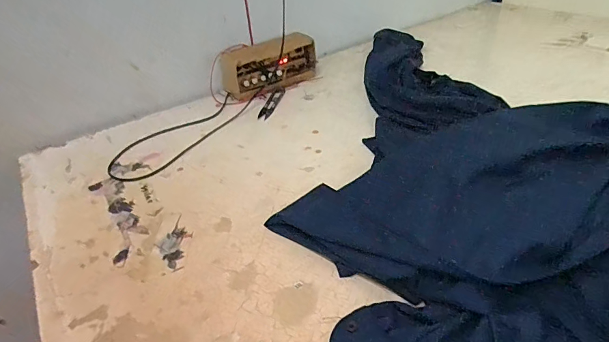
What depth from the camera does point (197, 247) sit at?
18.15 inches

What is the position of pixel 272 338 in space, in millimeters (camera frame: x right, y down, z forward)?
(-30, 154, 365)

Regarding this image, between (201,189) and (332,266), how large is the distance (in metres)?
0.227

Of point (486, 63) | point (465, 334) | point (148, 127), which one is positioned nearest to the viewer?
point (465, 334)

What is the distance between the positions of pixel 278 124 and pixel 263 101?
0.284 feet

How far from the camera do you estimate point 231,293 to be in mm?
406

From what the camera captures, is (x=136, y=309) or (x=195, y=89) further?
(x=195, y=89)

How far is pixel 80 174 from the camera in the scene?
0.596m

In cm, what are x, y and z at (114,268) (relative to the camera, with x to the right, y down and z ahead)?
(-21.3, 11.0, 44.4)

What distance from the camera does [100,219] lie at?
515mm

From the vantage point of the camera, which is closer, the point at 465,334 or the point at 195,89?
the point at 465,334

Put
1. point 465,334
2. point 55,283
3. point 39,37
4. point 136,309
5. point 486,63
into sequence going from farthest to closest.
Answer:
1. point 486,63
2. point 39,37
3. point 55,283
4. point 136,309
5. point 465,334

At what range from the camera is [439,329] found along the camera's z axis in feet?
1.099

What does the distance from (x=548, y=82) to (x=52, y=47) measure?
0.810 meters

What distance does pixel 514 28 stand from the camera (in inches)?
36.38

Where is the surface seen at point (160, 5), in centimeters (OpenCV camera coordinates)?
(-24.1, -27.7, 66.4)

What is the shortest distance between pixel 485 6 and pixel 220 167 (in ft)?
3.028

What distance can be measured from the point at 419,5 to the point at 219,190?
779mm

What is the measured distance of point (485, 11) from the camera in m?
1.066

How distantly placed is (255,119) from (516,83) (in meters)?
0.474

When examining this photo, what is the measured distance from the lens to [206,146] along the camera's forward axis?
25.01 inches

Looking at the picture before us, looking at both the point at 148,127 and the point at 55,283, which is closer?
the point at 55,283

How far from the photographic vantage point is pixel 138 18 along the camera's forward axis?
2.134 feet
